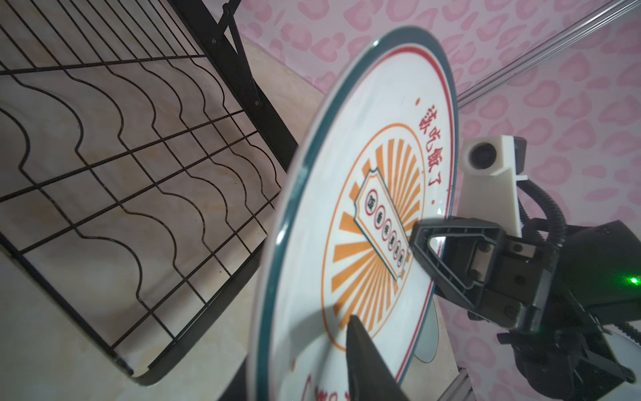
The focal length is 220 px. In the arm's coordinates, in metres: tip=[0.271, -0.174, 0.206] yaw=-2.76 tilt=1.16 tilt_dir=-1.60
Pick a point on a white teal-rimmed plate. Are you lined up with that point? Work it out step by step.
White teal-rimmed plate: at (372, 171)
Going straight down, the gripper lands at: (310, 329)
Error right in the image: about 0.004 m
Error up in the image: about 0.059 m
Image right, in the arm's axes = (cos(yaw), sin(yaw)) = (cos(-2.76), sin(-2.76)) = (-0.928, -0.372)
Image up, in the arm's axes = (-sin(yaw), cos(yaw)) = (0.372, -0.928)
Move = error right * image right + error up * image up = 0.004 * (-0.928, -0.372) + 0.059 * (0.372, -0.928) = (0.018, -0.056) m
New position = tip + move = (0.271, -0.174) + (0.018, -0.056) = (0.289, -0.230) m
Distance to move = sqrt(0.018^2 + (-0.056)^2) = 0.059 m
Lined up (within 0.02 m)? 0.059 >= 0.02, so no
